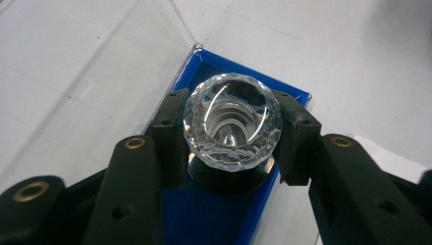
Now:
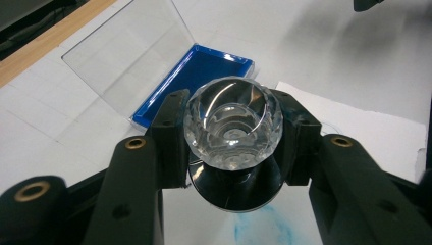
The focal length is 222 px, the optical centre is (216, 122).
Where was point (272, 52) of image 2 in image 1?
[332, 62]
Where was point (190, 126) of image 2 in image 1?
moved
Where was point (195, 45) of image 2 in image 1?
[196, 49]
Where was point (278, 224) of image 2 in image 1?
out of view
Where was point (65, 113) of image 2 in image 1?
out of view
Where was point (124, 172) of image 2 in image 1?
on the gripper
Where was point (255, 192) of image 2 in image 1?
moved
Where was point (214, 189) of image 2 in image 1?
moved
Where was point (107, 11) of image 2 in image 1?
out of view
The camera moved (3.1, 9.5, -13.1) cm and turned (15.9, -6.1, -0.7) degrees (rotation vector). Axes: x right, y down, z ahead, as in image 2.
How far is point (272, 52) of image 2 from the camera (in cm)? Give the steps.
In image 1: (332, 62)
Lens distortion: small
Without the rotation = (332, 62) rotated by (-15.9, 6.1, 0.7) degrees = (360, 125)
Parallax in x = 360 − 272 = 88 px
Pixels from centre = 360 − 216 = 144 px
Depth = (focal length × move right − pixels from centre × move ahead) ÷ parallax = (222 × 3.1 − 144 × (-13.1)) ÷ 88 = (688.2 − (-1886.4)) ÷ 88 = 2574.6 ÷ 88 = 29.3 cm
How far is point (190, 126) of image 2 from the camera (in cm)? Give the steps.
In image 1: it moved, so can't triangulate
Depth ≈ 9.1 cm
